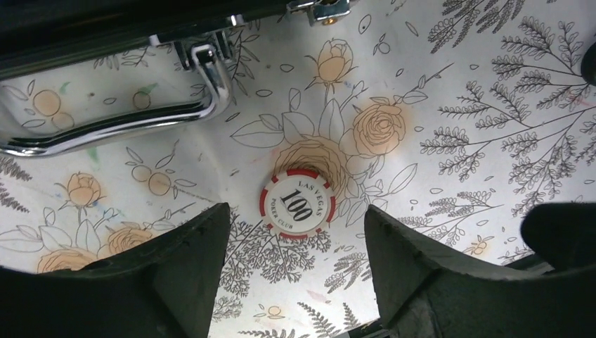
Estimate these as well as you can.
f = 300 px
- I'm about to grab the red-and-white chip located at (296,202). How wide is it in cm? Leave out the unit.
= 4.0
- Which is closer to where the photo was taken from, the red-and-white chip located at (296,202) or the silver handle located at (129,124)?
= silver handle
